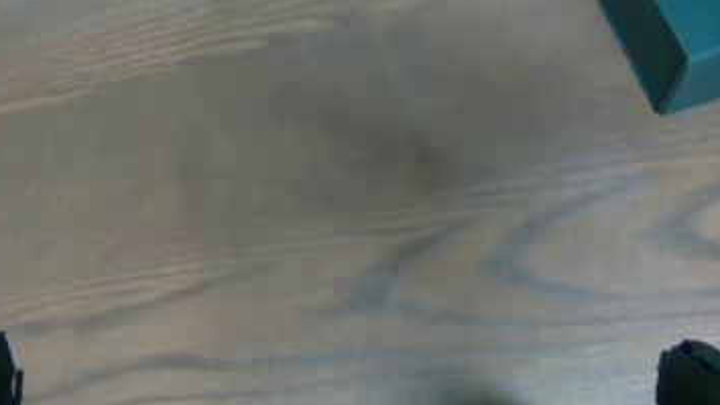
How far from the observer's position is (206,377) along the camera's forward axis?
18.24 inches

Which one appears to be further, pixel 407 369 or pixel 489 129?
pixel 489 129

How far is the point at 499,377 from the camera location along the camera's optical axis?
427 millimetres

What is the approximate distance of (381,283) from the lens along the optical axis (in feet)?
1.503

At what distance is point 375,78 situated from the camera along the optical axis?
50.4 cm

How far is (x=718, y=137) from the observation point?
0.441 metres

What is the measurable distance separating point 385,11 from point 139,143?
0.741 ft

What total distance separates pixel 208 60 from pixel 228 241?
158mm

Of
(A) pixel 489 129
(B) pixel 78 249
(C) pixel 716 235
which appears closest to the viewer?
(C) pixel 716 235

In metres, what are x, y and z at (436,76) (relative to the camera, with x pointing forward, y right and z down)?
(0.494, 0.057, -0.095)

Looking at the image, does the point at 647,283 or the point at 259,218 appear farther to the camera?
the point at 259,218

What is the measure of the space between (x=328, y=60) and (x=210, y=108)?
0.337 ft

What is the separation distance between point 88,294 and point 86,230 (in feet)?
0.164

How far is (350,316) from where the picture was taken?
456mm

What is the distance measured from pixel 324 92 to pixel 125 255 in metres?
0.196

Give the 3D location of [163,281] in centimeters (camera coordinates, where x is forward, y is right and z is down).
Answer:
(49.0, -14.5, 5.8)

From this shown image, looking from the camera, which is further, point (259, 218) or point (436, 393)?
point (259, 218)

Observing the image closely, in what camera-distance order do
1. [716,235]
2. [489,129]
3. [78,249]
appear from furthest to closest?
1. [78,249]
2. [489,129]
3. [716,235]

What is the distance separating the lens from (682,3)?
383 mm

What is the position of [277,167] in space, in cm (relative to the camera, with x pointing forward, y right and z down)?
(49.8, -6.3, -2.7)

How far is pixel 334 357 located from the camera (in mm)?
450

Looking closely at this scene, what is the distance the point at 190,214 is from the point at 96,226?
7.9 cm

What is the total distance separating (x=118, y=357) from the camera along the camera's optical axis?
48.0 centimetres
